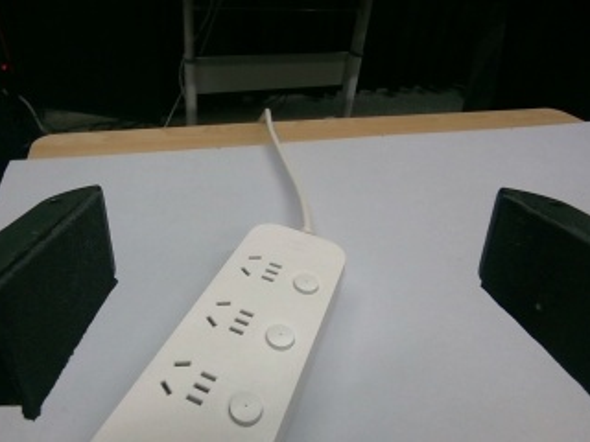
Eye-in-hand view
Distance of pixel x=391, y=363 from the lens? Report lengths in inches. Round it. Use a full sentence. Pixel x=391, y=363 is at a depth of 9 in.
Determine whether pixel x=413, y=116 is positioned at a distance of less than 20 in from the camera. no
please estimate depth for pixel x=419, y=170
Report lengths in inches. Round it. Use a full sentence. From the lens, pixel x=419, y=170 is about 17 in away.
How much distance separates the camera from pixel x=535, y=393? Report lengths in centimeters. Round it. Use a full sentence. The depth of pixel x=535, y=393 is 24 cm.
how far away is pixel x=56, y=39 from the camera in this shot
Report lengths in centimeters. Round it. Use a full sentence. The estimated depth of pixel x=56, y=39 from the camera is 173 cm.
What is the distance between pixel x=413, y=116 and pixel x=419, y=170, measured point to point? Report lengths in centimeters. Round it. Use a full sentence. The distance of pixel x=413, y=116 from pixel x=419, y=170 is about 20 cm.
